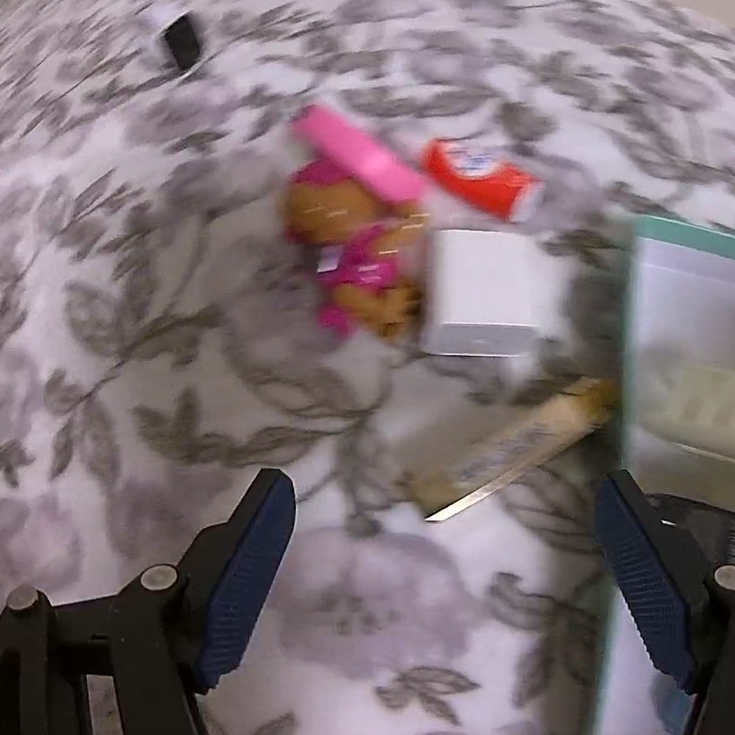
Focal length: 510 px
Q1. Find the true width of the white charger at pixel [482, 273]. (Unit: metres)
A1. 0.040 m

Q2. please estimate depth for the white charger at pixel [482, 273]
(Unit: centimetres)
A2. 18.5 cm

